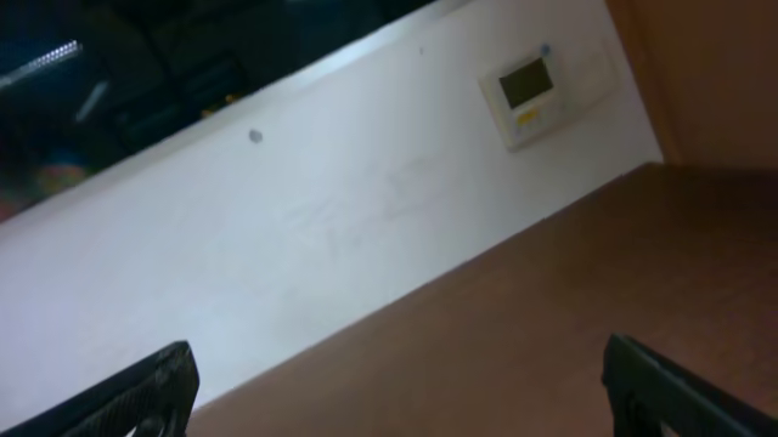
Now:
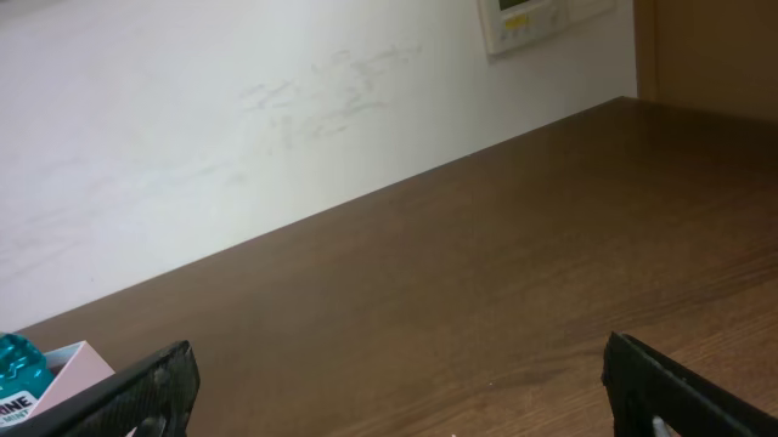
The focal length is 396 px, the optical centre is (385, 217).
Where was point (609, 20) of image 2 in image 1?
[616, 98]
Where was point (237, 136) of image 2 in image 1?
[285, 254]
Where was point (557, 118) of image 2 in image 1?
[585, 193]
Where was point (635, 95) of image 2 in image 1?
[660, 159]
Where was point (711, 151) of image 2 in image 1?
[751, 214]
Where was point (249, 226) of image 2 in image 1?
[302, 336]
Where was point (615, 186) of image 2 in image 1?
[657, 262]
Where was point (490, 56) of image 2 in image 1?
[509, 149]
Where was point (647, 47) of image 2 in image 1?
[659, 117]
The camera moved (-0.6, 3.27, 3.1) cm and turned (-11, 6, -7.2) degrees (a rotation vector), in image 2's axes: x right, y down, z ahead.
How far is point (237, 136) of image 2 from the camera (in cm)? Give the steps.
Same point in image 1: (285, 254)
Lens distortion: small
Corrected for the turn = (285, 254) rotated by (11, -6, 7.2) degrees = (240, 162)
Disparity in y = 162 - 136 = 26 px
Pixels from centre = 162 - 217 = -55 px
Depth = (focal length × move down - pixels from centre × move ahead) / disparity = (396 × 3.27 - (-55) × 3.1) / 26 = (1294.92 - (-170.5)) / 26 = 1465.42 / 26 = 56.4 cm
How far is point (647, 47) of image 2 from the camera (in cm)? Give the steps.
Same point in image 1: (659, 117)
Lens distortion: small
Corrected for the turn = (659, 117) rotated by (11, -6, 7.2) degrees = (630, 75)
Disparity in y = 75 - 47 = 28 px
Pixels from centre = 75 - 217 = -142 px
Depth = (focal length × move down - pixels from centre × move ahead) / disparity = (396 × 3.27 - (-142) × 3.1) / 28 = (1294.92 - (-440.2)) / 28 = 1735.12 / 28 = 62.0 cm
